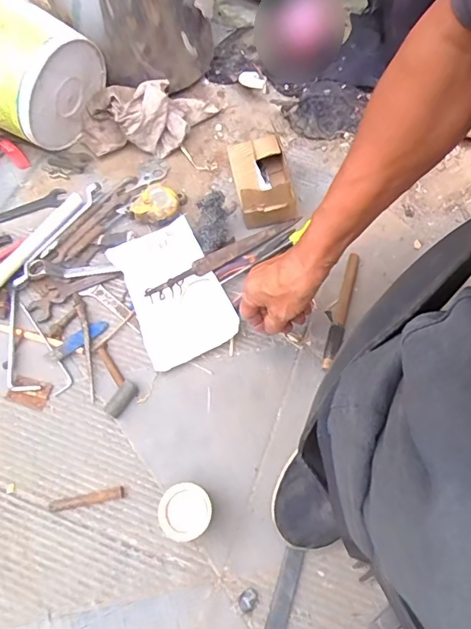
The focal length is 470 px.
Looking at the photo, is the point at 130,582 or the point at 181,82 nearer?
the point at 130,582

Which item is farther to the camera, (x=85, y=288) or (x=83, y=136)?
(x=83, y=136)

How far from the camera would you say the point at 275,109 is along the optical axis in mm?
803

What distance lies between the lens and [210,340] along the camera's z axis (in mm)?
614

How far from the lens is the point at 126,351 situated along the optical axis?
62.9cm

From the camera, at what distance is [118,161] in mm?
749

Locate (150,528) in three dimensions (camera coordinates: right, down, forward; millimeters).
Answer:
(-94, 238, 547)

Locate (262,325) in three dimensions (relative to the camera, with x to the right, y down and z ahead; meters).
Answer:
(0.033, 0.012, 0.559)

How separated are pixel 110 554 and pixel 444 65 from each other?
0.565 meters

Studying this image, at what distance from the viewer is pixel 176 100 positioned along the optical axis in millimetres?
772

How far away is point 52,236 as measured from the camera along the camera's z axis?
666 millimetres

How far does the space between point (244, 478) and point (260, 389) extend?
109 millimetres

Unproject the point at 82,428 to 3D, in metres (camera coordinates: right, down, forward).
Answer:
(-0.186, 0.137, 0.591)

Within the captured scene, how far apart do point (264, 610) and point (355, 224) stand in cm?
40.8

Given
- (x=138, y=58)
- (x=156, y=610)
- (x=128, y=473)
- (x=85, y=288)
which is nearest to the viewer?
(x=156, y=610)

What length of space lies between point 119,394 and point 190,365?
0.311 ft

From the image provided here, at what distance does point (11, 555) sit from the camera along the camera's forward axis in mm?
533

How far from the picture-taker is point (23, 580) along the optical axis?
0.525 meters

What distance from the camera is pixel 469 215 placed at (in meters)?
0.717

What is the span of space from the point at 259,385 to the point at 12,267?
1.200ft

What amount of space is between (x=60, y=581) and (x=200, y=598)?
0.493 feet

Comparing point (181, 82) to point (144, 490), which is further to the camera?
point (181, 82)

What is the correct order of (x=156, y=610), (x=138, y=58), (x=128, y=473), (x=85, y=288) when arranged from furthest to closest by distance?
(x=138, y=58)
(x=85, y=288)
(x=128, y=473)
(x=156, y=610)
